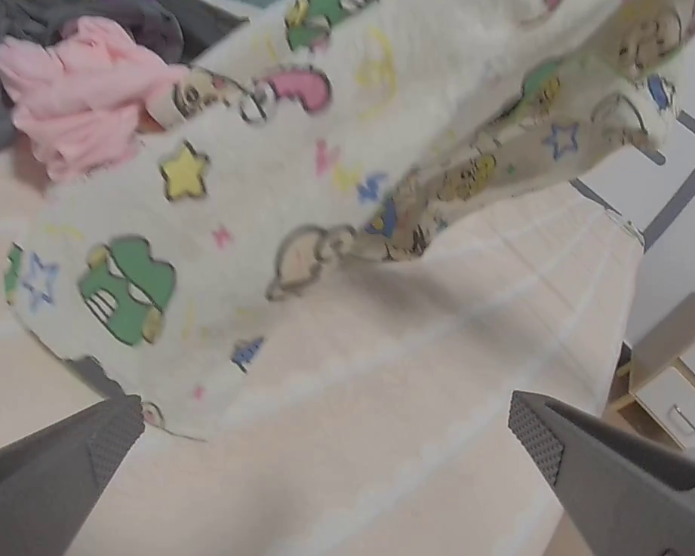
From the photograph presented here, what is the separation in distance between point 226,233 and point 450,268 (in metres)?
0.319

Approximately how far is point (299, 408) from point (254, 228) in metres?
0.123

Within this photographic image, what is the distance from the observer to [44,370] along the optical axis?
0.156m

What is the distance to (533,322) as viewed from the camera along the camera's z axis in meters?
0.417

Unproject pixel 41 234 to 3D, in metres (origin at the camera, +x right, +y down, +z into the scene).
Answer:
(-0.139, -0.015, 0.148)

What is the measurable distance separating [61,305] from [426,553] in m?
0.217

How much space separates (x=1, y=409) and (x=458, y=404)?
27.0 cm

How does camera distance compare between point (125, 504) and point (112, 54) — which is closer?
point (125, 504)

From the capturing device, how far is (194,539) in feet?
0.476

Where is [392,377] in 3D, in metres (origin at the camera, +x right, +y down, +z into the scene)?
(0.031, 0.068, 0.266)

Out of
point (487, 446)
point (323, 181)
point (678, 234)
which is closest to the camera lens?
point (323, 181)

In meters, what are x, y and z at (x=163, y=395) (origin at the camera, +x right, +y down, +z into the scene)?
(-0.080, 0.054, 0.162)

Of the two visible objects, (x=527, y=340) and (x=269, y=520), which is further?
(x=527, y=340)

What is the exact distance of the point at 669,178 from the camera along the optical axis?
1.081 m

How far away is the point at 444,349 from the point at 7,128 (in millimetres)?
375

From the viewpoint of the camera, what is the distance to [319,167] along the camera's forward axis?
12.4cm

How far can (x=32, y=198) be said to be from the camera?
207 millimetres

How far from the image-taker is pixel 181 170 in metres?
0.130

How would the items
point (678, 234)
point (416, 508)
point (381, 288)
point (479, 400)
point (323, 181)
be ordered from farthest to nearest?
1. point (678, 234)
2. point (381, 288)
3. point (479, 400)
4. point (416, 508)
5. point (323, 181)

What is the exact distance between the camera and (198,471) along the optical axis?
166mm

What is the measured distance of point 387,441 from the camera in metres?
0.228

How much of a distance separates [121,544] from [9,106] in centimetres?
29.8

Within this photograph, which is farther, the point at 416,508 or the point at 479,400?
the point at 479,400
